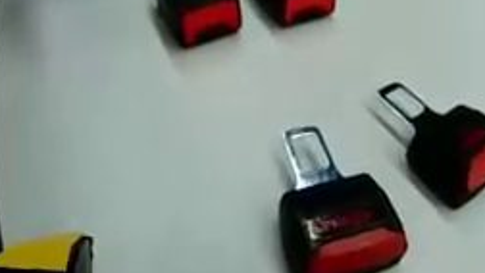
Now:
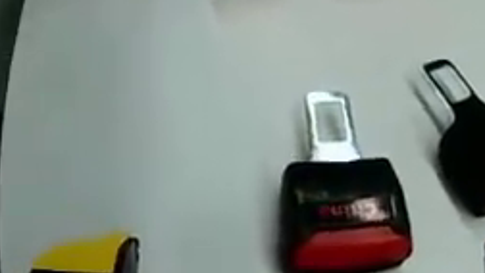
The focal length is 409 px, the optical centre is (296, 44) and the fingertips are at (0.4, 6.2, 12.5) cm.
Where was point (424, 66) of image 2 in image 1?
[378, 91]
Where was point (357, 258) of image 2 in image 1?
[361, 262]
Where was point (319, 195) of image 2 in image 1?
[318, 213]
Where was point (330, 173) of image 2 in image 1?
[322, 195]
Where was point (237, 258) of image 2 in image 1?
out of view
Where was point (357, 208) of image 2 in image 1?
[354, 218]
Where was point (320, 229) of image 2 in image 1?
[325, 242]
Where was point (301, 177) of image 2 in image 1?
[298, 202]
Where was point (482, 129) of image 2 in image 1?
[442, 136]
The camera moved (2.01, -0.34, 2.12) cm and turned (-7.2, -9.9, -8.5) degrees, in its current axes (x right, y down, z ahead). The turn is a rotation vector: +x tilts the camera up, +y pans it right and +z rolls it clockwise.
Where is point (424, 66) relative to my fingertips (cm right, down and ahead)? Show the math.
Same point in image 1: (378, 91)
Lens distortion: too large to triangulate
Depth ≈ 21.7 cm
Right of the camera ≈ 7.0 cm
Down from the camera ≈ 1.2 cm
From the fingertips = (right, down, depth) − fingertips = (7.0, 1.2, 21.7) − (0.4, 6.2, 12.5) = (6.6, -5.0, 9.2) cm
If I closed now, would that point be between the fingertips? no
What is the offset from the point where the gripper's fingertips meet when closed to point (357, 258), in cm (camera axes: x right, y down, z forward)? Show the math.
Same point in image 1: (361, 262)
Lens distortion: large, but it has little effect on this depth
Corrected for the turn = (361, 262) rotated by (7.2, 9.9, 8.5) degrees = (401, 218)
Parallax in x = 401 − 357 = 44 px
Pixels from centre = 401 − 296 = 105 px
Depth = (focal length × move right − pixels from centre × move ahead) / parallax = (409 × 2.01 − 105 × 2.12) / 44 = (822.09 − 222.6) / 44 = 599.49 / 44 = 13.6 cm
Right of the camera ≈ 2.3 cm
Down from the camera ≈ 7.9 cm
From the fingertips = (right, down, depth) − fingertips = (2.3, 7.9, 13.6) − (0.4, 6.2, 12.5) = (1.9, 1.7, 1.1) cm
If I closed now, would that point be between the fingertips? maybe
